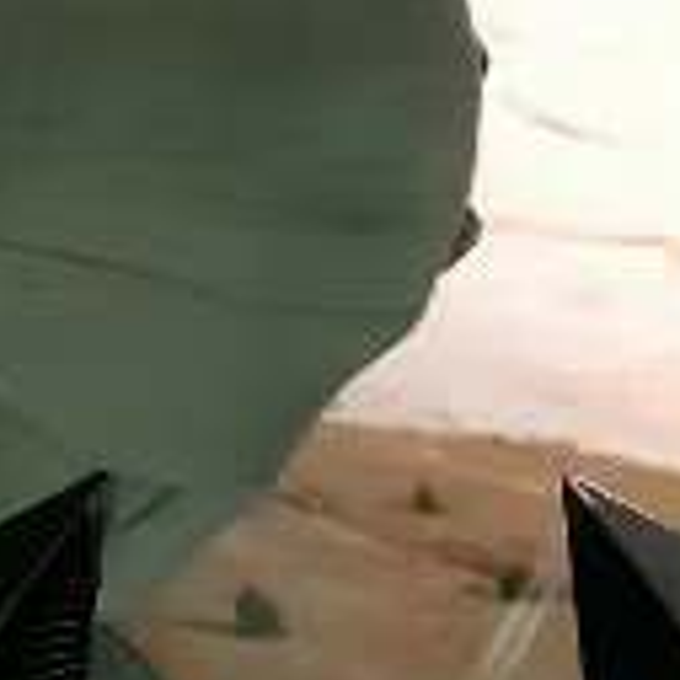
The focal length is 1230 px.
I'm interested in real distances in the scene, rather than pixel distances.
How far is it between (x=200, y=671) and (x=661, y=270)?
0.135 metres

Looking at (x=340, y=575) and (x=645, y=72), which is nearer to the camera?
(x=645, y=72)

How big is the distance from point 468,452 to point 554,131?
0.058m

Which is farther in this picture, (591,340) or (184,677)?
(184,677)

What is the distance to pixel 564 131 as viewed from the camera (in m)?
0.187

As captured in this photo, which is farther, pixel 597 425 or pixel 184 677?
pixel 184 677

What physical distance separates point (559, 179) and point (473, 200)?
0.015m

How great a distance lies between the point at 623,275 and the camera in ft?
0.626

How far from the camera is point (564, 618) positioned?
214 millimetres

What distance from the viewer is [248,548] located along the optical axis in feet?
0.798

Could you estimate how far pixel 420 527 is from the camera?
223 millimetres

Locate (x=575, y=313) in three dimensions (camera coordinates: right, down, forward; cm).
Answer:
(3.8, -0.4, 19.6)

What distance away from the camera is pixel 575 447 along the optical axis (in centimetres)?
20.4

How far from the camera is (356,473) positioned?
8.89 inches

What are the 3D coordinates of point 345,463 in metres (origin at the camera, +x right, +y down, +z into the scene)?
(0.001, 0.023, 0.226)

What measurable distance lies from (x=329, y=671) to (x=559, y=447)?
0.242 ft

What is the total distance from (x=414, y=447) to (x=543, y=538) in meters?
0.027

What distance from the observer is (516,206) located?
0.195m

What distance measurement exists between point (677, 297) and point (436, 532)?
63 mm

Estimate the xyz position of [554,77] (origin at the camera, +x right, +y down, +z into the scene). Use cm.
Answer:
(3.2, -3.9, 18.5)

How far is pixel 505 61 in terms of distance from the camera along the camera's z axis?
0.616ft
